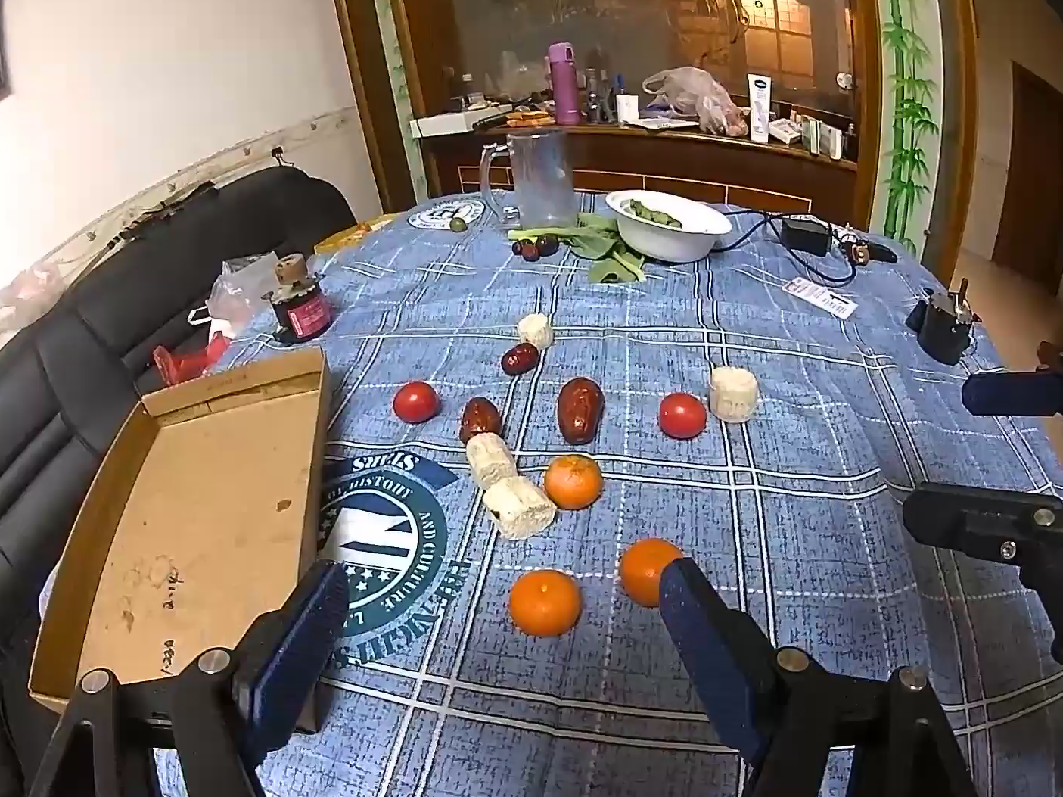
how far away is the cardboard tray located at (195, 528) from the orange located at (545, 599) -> Around 25 centimeters.
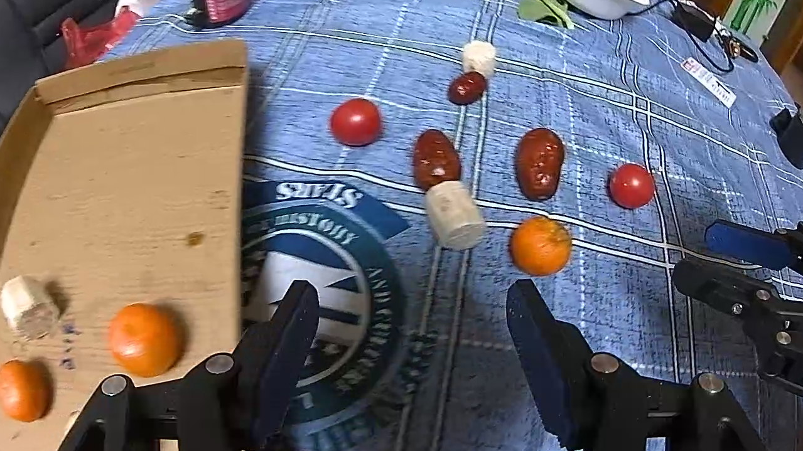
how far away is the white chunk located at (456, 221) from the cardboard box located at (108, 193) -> Around 22 centimeters.
